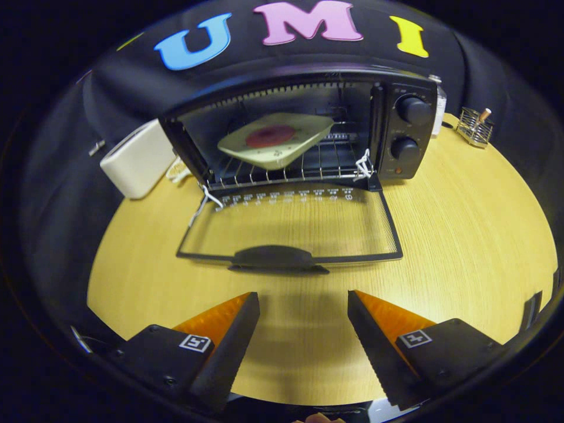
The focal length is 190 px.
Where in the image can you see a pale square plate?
(277, 141)

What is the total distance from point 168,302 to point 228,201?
0.211 meters

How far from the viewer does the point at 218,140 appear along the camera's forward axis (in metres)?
0.300

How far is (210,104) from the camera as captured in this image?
6.80 inches

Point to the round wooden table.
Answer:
(465, 235)

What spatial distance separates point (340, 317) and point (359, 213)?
15.2 centimetres

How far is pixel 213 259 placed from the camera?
0.192 meters

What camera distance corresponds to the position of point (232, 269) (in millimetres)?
225

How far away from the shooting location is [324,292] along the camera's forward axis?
188 mm

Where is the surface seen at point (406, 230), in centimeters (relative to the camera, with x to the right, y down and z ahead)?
(15.9, 2.7, 20.8)

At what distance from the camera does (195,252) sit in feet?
0.855

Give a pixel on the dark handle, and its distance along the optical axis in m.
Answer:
(274, 258), 0.176 m

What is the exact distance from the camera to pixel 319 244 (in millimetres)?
226

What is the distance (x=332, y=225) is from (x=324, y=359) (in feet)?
0.611

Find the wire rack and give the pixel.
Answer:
(294, 170)

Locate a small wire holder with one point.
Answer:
[475,128]

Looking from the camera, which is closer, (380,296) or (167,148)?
(380,296)

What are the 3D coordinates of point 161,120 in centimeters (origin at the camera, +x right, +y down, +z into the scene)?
(-15.8, -13.4, 18.3)

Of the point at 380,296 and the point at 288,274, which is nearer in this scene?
the point at 380,296

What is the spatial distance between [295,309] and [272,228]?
0.400ft

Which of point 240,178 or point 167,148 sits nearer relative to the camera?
point 240,178

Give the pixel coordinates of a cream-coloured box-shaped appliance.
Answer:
[138, 158]

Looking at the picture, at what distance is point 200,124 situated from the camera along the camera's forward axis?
239 mm
